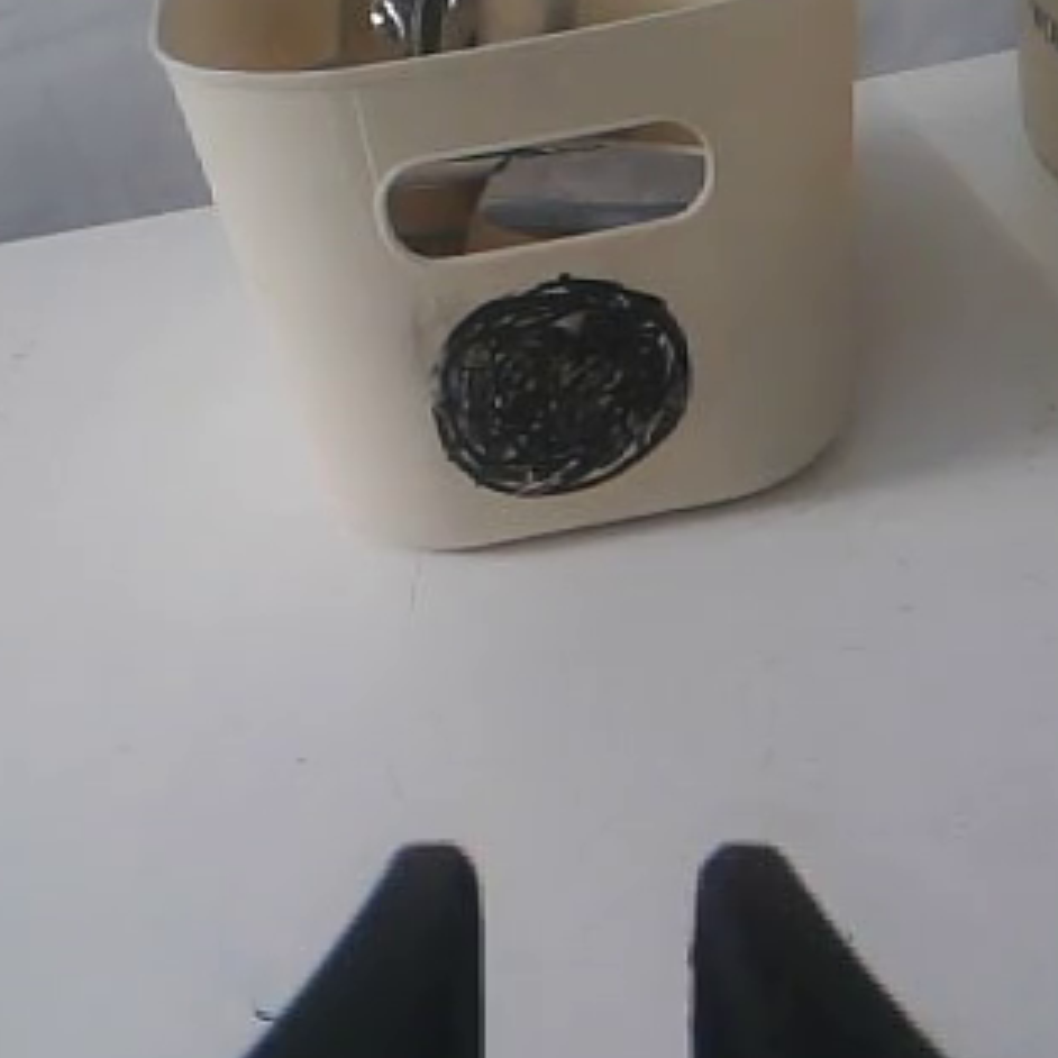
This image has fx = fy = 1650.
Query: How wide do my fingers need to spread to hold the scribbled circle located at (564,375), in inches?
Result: 2.7
